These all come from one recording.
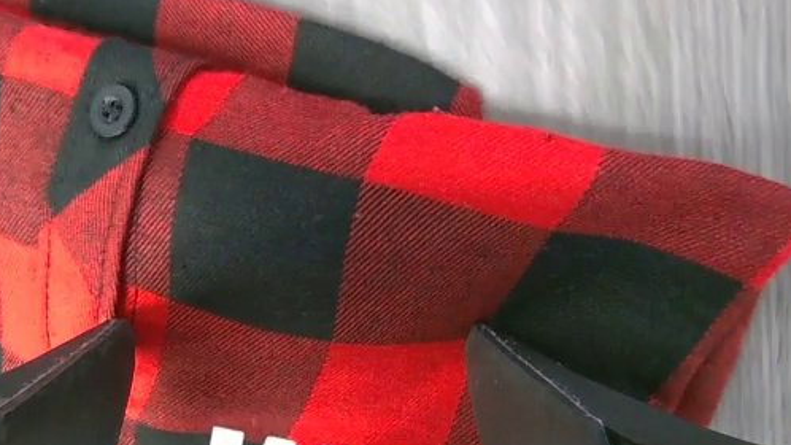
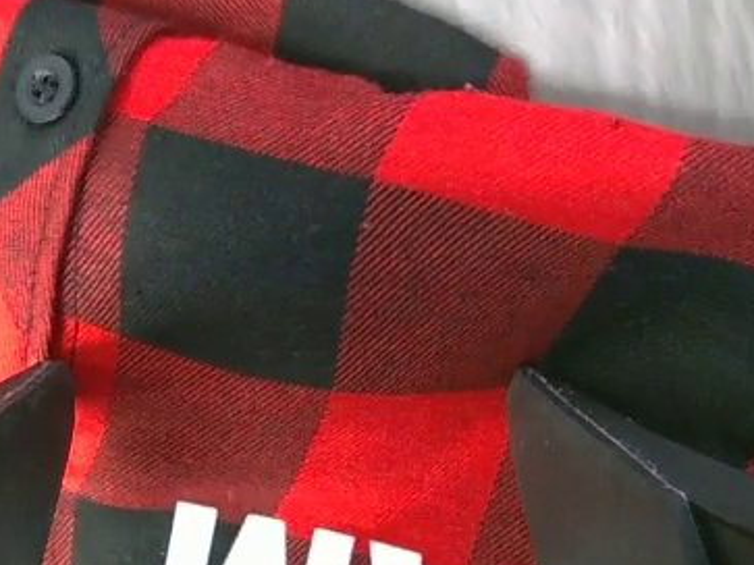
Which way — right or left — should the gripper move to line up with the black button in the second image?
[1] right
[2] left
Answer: 2
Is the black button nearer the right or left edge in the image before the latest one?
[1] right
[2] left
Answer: 2
